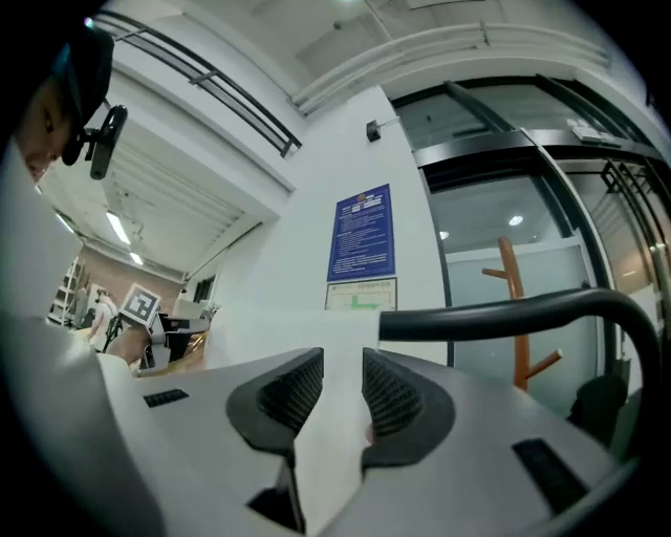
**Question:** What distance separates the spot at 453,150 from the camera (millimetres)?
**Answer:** 798 millimeters

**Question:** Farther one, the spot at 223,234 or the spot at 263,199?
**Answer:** the spot at 223,234

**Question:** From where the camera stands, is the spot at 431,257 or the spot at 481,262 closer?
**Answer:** the spot at 431,257

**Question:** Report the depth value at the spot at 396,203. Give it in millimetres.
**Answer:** 619 millimeters

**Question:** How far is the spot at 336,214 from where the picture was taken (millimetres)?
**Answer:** 812 millimeters

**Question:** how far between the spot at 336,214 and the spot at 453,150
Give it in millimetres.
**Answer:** 968 millimeters

